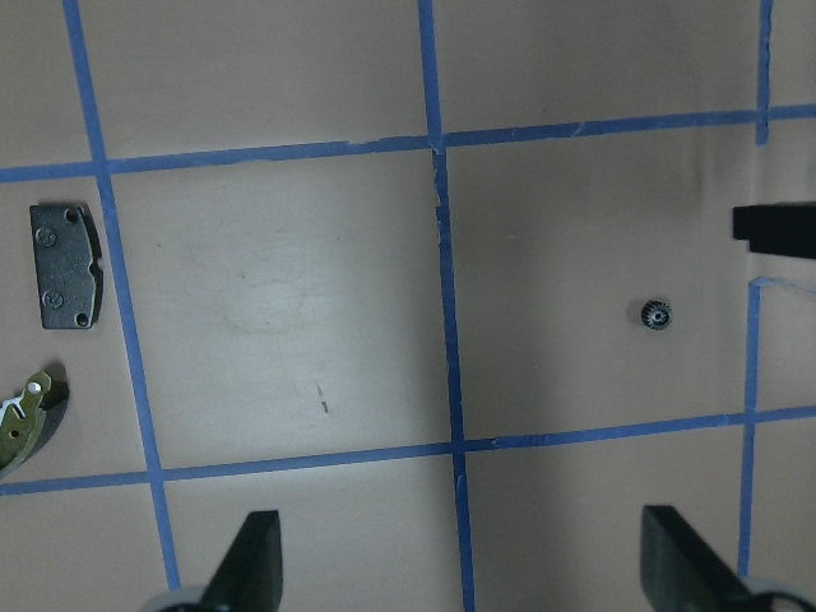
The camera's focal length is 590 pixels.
Prompt: Determine whether the small dark bearing gear is within 200 millimeters of the end-effector fingertips. Yes or no?
Response: no

